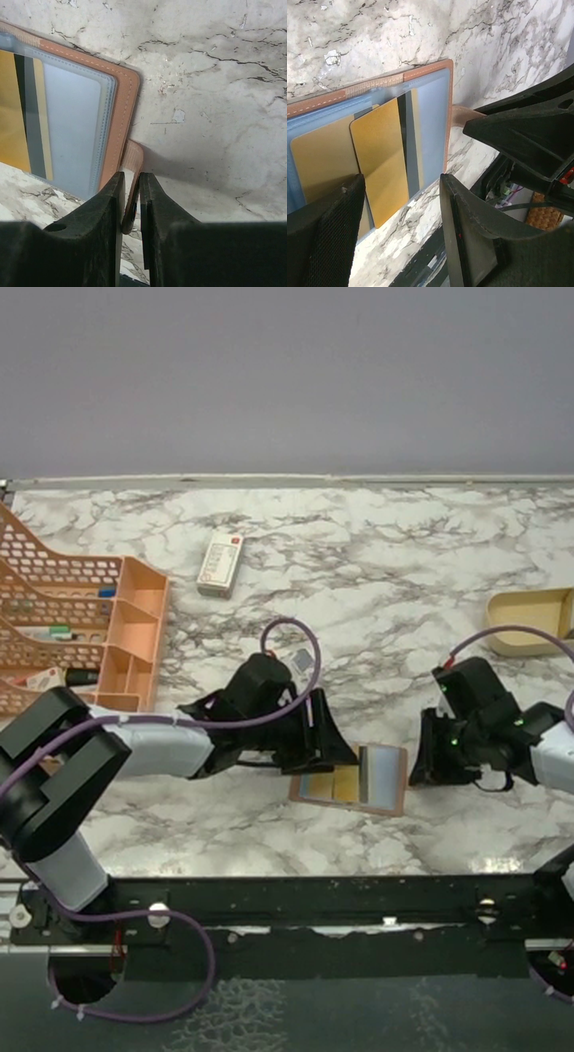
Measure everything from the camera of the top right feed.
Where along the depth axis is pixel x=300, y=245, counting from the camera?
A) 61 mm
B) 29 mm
A) 61 mm
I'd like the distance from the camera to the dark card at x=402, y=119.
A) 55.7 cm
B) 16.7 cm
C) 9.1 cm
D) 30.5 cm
B) 16.7 cm
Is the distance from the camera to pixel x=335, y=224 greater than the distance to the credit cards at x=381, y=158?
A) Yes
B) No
B) No
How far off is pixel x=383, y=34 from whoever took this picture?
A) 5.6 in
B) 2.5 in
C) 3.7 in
A) 5.6 in
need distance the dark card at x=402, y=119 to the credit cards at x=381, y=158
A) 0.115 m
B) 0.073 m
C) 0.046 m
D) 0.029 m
D) 0.029 m
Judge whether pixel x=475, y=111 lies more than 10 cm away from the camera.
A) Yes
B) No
A) Yes
